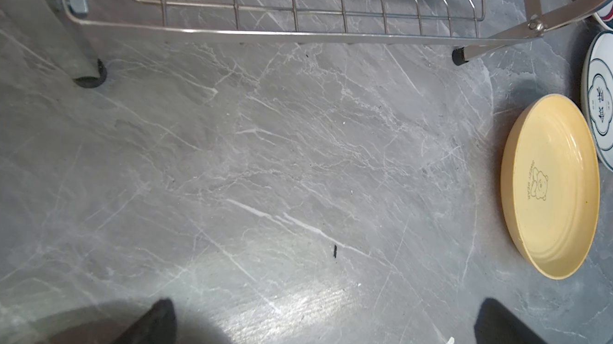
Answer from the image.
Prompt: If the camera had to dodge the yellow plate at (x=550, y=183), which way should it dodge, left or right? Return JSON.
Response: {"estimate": "left"}

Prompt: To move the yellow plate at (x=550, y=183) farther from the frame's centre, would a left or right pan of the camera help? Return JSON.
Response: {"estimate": "left"}

